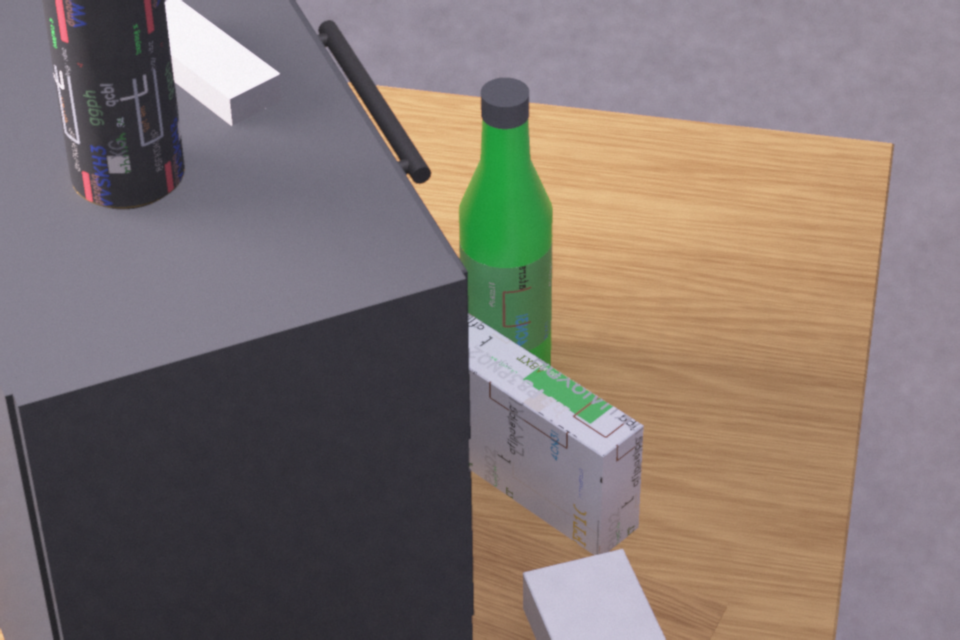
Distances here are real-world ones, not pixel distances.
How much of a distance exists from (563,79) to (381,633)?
1832mm

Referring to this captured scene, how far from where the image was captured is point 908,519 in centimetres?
243.5

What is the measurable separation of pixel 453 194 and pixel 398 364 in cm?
68.5

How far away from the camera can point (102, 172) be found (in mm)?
1101

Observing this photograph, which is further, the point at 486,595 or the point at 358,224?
the point at 486,595

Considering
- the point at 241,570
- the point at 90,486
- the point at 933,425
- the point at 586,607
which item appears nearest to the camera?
the point at 90,486

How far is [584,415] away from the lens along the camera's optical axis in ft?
4.83

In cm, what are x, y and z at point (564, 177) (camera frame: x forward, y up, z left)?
(178.7, 10.5, -6.2)

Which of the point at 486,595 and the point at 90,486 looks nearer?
the point at 90,486

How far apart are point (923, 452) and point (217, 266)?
1.53 meters

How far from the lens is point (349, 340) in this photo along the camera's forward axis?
107.7 centimetres

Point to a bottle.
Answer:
(508, 225)

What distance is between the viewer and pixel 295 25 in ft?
4.02

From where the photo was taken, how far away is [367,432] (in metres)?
1.12

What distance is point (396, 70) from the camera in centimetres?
300.1

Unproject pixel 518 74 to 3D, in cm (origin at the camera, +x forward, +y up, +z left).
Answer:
(299.2, 30.2, -4.7)

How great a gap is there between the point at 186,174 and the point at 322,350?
0.12 meters

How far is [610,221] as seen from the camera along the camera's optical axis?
5.739ft
